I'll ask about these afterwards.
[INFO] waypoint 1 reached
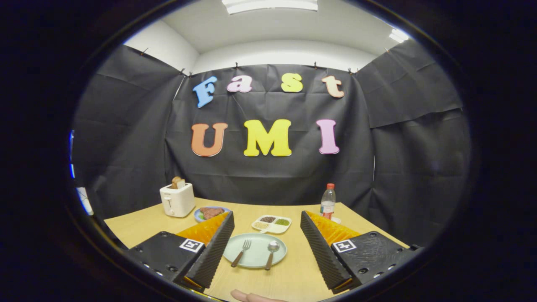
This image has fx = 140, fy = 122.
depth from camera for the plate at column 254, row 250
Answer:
324mm
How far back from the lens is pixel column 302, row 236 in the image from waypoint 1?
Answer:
434mm
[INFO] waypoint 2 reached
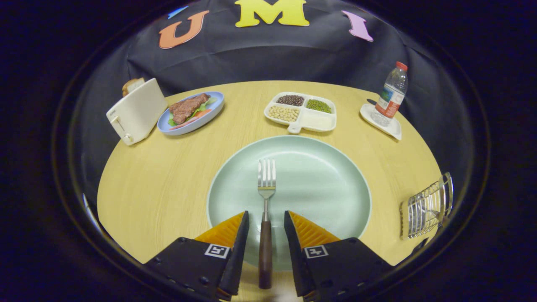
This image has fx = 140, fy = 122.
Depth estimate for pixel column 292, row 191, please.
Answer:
167mm
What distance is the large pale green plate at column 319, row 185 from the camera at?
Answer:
172mm
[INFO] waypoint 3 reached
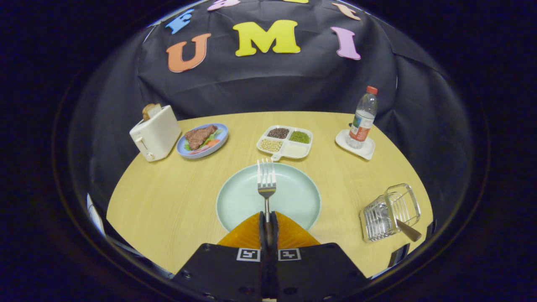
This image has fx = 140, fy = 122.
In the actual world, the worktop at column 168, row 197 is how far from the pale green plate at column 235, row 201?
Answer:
194mm
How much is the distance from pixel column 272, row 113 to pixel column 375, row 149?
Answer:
507mm
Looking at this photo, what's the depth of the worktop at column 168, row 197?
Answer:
251mm
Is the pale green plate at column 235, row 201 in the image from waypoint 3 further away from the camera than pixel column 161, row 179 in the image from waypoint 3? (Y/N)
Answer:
N
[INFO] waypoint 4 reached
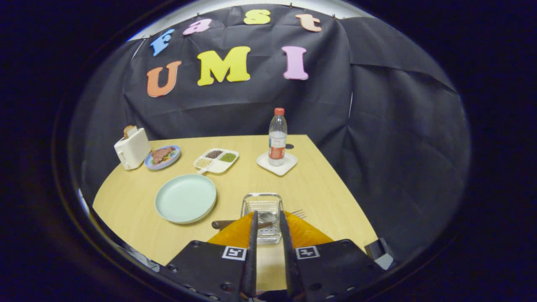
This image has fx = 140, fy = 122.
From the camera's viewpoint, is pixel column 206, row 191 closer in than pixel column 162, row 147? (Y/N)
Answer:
Y
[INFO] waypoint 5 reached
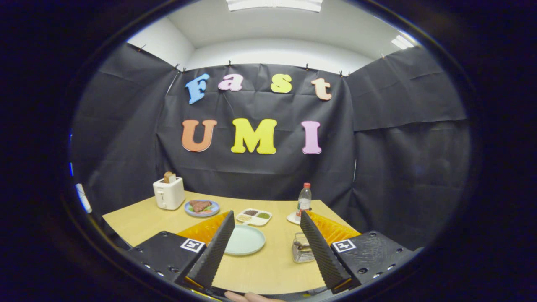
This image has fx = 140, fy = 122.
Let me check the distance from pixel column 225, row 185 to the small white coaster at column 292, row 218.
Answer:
621mm
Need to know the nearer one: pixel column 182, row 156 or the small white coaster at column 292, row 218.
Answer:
the small white coaster at column 292, row 218
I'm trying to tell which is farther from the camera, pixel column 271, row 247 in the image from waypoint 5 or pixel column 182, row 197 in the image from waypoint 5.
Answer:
pixel column 182, row 197 in the image from waypoint 5
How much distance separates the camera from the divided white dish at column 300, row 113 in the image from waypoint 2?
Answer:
280mm
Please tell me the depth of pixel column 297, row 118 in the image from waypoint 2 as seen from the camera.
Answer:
264mm
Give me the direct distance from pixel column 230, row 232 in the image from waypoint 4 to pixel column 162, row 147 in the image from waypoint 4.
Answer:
697mm
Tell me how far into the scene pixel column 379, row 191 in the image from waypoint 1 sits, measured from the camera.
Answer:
773mm
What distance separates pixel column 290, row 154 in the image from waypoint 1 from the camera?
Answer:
1009mm
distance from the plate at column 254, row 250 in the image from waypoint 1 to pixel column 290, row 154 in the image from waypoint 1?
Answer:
797mm
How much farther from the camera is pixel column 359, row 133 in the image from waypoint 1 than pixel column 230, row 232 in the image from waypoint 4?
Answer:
842mm
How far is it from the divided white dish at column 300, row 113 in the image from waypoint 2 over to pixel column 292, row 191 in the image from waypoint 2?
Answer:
200mm
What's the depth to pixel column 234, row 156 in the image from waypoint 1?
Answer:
999mm
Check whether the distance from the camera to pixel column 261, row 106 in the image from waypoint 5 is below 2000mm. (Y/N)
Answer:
Y
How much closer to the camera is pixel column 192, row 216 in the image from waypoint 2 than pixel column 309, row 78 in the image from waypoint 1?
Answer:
878mm
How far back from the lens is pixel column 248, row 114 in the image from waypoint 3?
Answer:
649mm
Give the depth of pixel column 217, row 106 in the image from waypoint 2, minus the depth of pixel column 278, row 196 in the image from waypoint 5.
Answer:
-771mm
